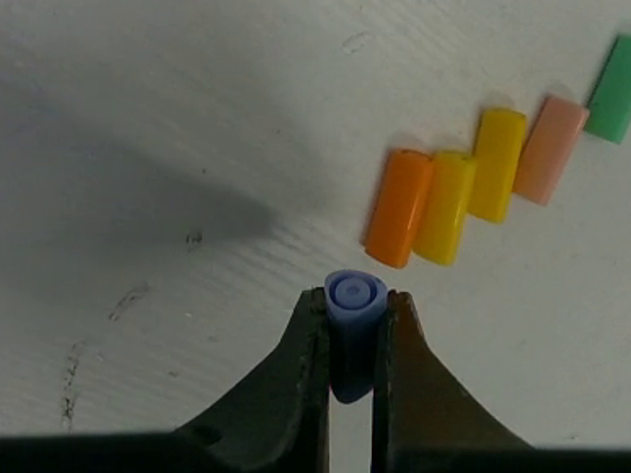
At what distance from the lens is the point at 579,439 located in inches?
9.68

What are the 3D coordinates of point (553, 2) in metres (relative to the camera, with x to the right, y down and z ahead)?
(0.063, -0.063, 0.160)

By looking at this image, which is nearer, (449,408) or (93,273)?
(449,408)

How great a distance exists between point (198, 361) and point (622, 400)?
0.558 ft

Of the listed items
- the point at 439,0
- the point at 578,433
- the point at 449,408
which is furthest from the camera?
the point at 578,433

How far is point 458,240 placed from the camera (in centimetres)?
17.5

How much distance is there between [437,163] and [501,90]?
0.028 m

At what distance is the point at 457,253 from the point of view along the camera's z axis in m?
0.187

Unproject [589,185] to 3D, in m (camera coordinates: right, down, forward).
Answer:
(0.086, -0.016, 0.191)

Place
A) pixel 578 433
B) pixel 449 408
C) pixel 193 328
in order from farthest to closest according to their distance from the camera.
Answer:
pixel 578 433, pixel 193 328, pixel 449 408

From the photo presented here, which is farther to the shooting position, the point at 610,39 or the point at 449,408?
the point at 610,39

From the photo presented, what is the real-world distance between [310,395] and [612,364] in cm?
18.2

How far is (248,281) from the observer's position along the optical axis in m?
0.172

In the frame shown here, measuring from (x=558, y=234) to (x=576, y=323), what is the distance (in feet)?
0.132

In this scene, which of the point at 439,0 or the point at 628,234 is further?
the point at 628,234

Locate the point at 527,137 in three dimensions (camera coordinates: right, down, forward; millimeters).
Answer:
(61, -28, 175)

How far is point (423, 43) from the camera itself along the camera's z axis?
155 millimetres

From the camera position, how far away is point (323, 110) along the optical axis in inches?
6.16

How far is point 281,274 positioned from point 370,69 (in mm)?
59

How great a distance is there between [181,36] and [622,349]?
0.627 feet

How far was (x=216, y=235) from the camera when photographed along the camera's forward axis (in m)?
0.163

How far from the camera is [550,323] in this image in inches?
8.35

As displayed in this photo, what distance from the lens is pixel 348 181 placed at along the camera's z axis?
0.167 meters
